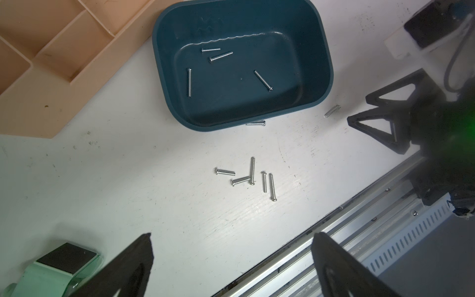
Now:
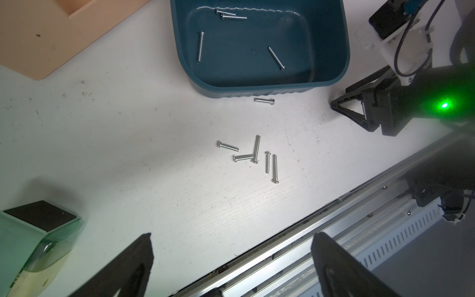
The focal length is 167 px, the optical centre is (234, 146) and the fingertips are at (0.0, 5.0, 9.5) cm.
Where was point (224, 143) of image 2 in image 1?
[221, 169]
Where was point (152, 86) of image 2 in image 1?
[149, 127]
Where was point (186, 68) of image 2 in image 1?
[173, 112]
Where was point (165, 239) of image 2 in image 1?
[176, 265]
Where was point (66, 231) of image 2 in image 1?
[89, 268]
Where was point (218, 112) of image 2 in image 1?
[212, 141]
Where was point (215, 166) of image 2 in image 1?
[214, 192]
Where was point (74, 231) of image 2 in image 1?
[96, 267]
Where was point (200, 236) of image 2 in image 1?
[207, 258]
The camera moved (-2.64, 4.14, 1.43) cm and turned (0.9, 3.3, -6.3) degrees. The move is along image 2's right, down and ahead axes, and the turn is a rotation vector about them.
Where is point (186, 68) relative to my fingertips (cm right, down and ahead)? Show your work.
Match in image 1: (173, 112)
Lens distortion: small
Without the rotation = (173, 112) rotated by (-0.9, -3.3, 6.3) degrees = (166, 107)
Disparity in y = 107 - 68 = 39 px
Pixels from centre = 107 - 146 = -39 px
Depth = (focal length * move down - pixels from centre * move ahead) / disparity = (167 * 4.14 - (-39) * 1.43) / 39 = (691.38 - (-55.77)) / 39 = 747.15 / 39 = 19.2 cm
Right of the camera: about -5.6 cm
Down from the camera: about -8.4 cm
From the fingertips = (right, down, depth) - fingertips = (-5.6, -8.4, 19.2) - (0.0, 5.0, 9.5) = (-5.6, -13.4, 9.7) cm
Between the fingers? no
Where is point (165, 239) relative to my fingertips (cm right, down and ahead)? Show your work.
Match in image 1: (176, 265)
Lens distortion: small, but non-square pixels can throw off triangulation
Estimated depth: about 23.9 cm
Right of the camera: about -9.9 cm
Down from the camera: about 12.5 cm
From the fingertips = (right, down, depth) - fingertips = (-9.9, 12.5, 23.9) - (0.0, 5.0, 9.5) = (-9.9, 7.5, 14.4) cm
Between the fingers? no
